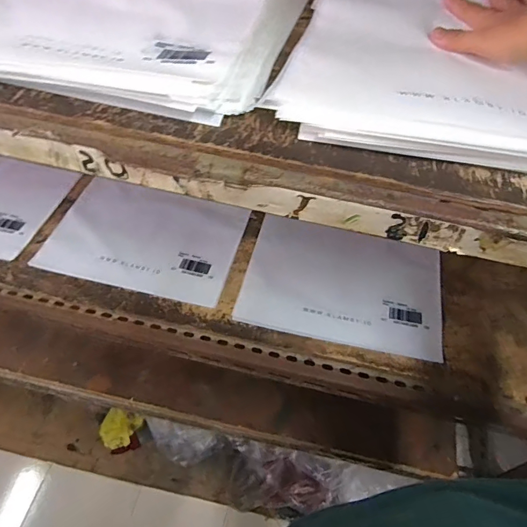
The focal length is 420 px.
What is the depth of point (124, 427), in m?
1.436
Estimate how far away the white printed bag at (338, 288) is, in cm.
65.3
